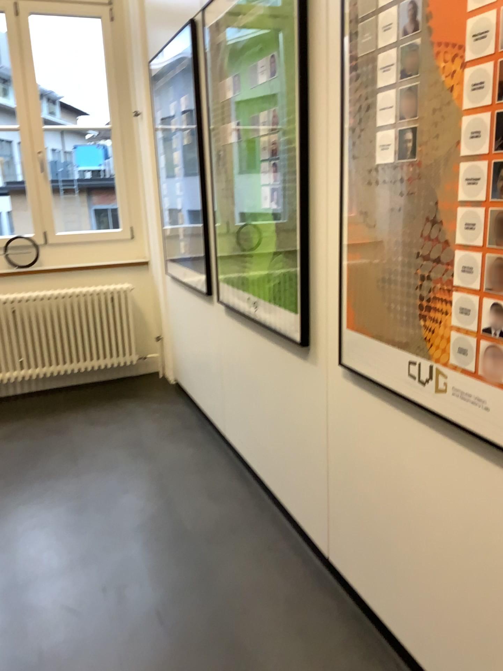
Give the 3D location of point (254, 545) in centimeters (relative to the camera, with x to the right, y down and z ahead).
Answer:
(1, 86, 221)

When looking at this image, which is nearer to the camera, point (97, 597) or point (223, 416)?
point (97, 597)

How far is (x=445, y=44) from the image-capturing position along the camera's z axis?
1139 millimetres

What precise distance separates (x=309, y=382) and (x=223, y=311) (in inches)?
31.7

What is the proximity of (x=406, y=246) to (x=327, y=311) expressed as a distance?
17.9 inches

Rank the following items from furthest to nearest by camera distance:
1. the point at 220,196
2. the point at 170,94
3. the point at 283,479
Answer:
the point at 170,94
the point at 220,196
the point at 283,479

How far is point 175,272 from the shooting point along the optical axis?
3.23m

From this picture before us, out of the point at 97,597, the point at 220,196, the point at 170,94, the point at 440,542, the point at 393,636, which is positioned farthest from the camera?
the point at 170,94

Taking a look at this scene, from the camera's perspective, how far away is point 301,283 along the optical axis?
191 cm

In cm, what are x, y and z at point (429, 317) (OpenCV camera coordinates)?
(41, -3, 128)

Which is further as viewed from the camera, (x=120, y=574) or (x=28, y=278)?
(x=28, y=278)

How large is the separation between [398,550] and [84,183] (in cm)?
342

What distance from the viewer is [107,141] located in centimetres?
402

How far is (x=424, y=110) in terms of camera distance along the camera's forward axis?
1217 millimetres

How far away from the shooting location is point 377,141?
4.50 ft

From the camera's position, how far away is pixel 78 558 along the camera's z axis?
7.17 feet

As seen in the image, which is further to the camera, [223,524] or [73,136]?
[73,136]

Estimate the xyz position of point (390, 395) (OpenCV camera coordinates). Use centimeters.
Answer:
(37, 18, 147)

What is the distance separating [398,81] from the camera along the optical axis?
1.27 meters

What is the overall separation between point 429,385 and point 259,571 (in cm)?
115

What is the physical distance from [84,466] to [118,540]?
2.34 feet

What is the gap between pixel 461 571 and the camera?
1.32 meters

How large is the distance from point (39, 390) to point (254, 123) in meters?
2.75
